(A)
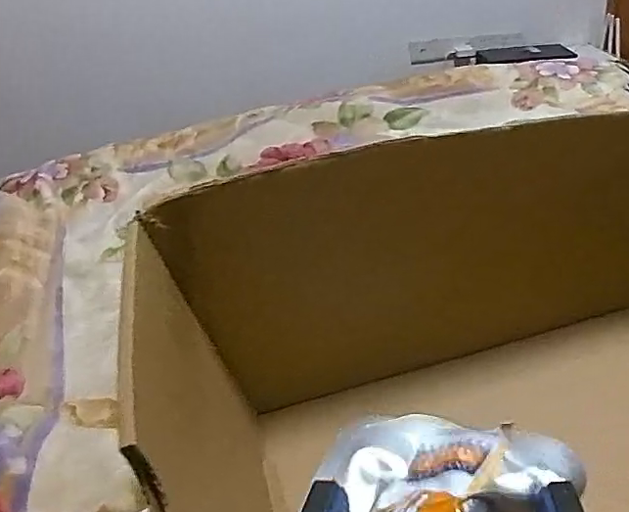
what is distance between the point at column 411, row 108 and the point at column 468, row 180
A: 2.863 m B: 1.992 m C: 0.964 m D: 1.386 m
C: 0.964 m
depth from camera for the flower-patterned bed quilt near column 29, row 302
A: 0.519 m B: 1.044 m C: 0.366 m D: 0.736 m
D: 0.736 m
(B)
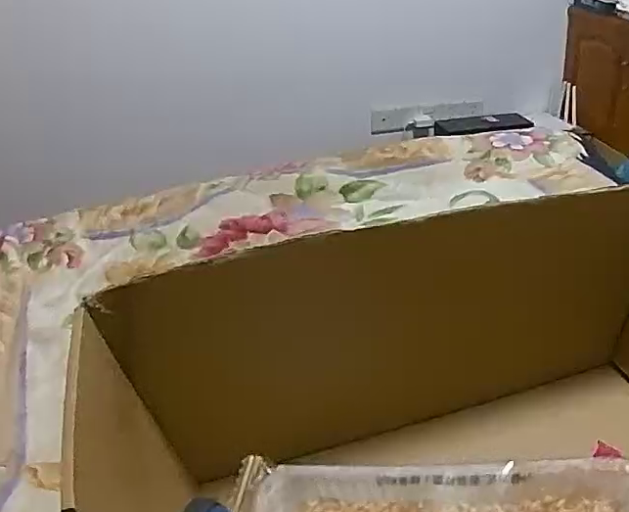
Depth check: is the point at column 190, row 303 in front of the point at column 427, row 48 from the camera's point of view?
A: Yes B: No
A: Yes
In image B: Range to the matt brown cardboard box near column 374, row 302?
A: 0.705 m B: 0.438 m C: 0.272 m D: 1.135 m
C: 0.272 m
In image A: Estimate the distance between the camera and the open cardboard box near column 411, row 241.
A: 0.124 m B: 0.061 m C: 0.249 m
C: 0.249 m
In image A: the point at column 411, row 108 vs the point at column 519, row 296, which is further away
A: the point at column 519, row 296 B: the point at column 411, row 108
B: the point at column 411, row 108
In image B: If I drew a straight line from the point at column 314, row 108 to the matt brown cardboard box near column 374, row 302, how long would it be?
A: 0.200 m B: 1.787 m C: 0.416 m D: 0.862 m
B: 1.787 m
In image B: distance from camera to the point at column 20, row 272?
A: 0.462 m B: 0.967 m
B: 0.967 m
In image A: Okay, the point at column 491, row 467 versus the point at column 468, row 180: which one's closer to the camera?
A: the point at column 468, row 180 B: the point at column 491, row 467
B: the point at column 491, row 467
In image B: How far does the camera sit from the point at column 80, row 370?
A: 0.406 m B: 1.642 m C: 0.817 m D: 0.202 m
D: 0.202 m
